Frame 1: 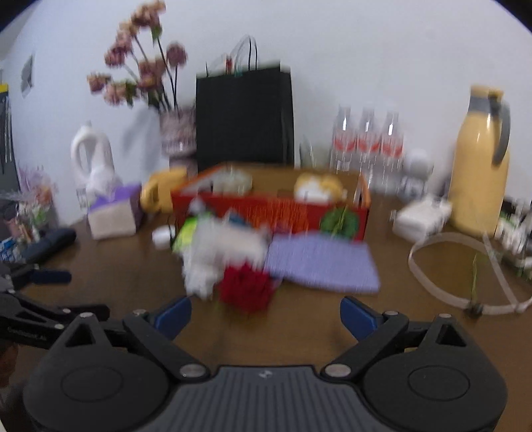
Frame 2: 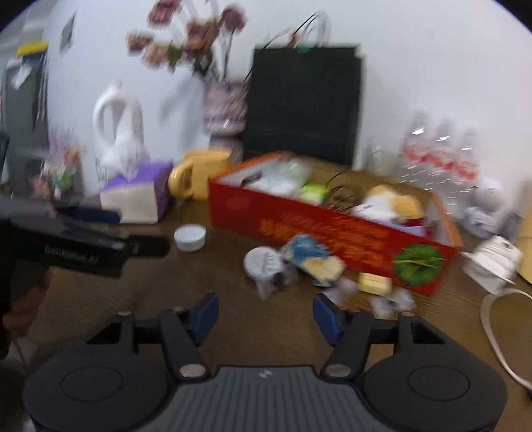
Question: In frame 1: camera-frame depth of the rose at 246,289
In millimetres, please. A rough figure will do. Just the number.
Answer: 242

